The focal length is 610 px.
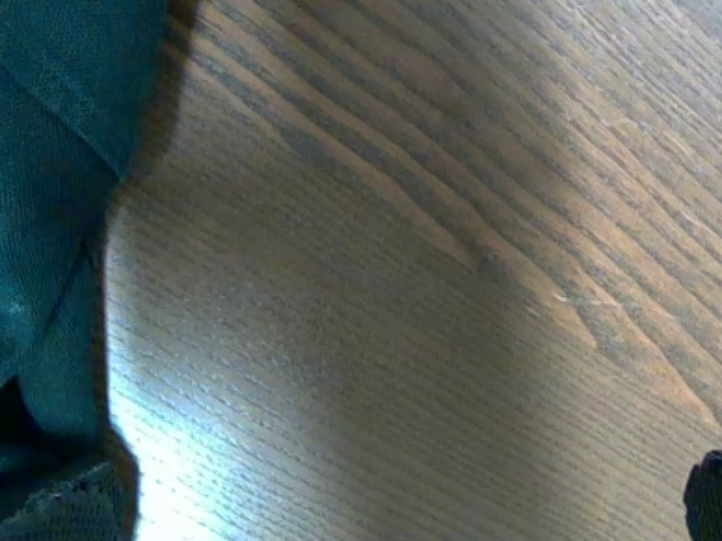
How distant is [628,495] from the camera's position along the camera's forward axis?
23.1 cm

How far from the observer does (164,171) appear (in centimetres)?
18.8

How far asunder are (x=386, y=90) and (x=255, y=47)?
4.5 centimetres

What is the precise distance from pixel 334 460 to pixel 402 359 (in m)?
0.040

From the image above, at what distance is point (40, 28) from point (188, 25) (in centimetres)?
6.4

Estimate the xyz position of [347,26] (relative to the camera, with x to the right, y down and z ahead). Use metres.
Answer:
(-0.004, -0.082, 0.205)

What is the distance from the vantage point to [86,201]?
15.3 centimetres

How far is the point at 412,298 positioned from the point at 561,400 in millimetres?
72

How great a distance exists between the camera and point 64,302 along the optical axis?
0.536 ft

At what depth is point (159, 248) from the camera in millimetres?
187

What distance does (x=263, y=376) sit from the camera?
0.195 metres

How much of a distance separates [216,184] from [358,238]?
48 mm

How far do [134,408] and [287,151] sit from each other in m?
0.092

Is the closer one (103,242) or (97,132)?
(97,132)

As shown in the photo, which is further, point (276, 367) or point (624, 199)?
point (624, 199)

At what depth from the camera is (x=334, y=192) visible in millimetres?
202

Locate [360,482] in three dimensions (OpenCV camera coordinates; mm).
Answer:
(0, 71, 202)

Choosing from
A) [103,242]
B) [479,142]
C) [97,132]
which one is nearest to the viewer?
[97,132]

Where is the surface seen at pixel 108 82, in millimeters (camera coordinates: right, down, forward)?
(-58, -44, 145)

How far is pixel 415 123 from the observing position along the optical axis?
0.210m

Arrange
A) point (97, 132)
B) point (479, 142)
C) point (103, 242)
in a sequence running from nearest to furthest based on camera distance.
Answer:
point (97, 132)
point (103, 242)
point (479, 142)

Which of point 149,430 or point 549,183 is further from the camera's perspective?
point 549,183

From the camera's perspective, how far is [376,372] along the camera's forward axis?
205mm
